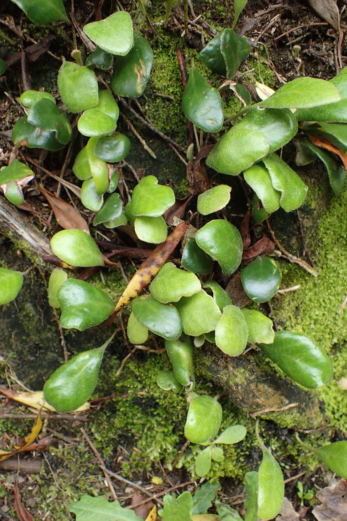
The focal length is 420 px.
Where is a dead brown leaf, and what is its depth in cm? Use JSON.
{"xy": [65, 212], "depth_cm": 20.3}
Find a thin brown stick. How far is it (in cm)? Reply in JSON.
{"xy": [100, 463], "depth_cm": 22.2}
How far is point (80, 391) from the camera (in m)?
0.18
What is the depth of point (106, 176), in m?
0.18
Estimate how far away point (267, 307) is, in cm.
20.4
